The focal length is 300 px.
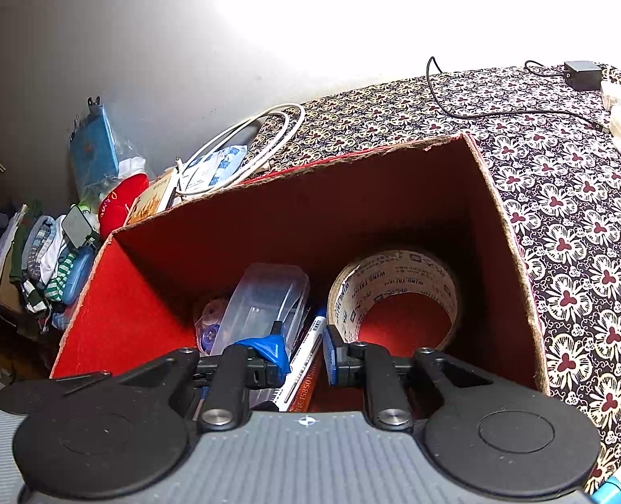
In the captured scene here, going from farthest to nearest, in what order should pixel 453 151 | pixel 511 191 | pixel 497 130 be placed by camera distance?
pixel 497 130 > pixel 511 191 > pixel 453 151

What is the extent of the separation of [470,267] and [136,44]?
69.0 centimetres

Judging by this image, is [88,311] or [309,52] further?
[309,52]

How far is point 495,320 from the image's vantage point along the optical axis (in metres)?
0.122

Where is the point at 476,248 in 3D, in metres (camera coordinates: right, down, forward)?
(0.097, -0.002, 0.158)

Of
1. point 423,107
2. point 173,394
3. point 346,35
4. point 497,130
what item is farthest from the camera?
point 346,35

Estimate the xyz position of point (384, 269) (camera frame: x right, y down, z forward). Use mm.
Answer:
(49, 11, 197)

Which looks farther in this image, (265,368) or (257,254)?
(257,254)

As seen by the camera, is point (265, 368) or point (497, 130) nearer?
point (265, 368)

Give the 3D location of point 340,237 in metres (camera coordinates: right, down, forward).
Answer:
(0.019, -0.010, 0.196)

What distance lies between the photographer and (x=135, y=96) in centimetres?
54.0

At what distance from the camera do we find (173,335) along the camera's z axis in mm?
278

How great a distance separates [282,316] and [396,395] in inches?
5.57

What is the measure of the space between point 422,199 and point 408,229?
26 millimetres

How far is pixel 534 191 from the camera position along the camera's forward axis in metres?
0.222

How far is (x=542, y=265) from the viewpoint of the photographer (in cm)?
18.6

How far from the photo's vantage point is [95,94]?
529 millimetres

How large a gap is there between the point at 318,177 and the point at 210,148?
53.7cm

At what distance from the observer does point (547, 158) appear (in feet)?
0.767

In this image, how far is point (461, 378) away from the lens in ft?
0.235

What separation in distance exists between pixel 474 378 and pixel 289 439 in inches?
2.06

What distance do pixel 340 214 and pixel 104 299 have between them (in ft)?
0.680

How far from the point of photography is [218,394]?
6.5cm
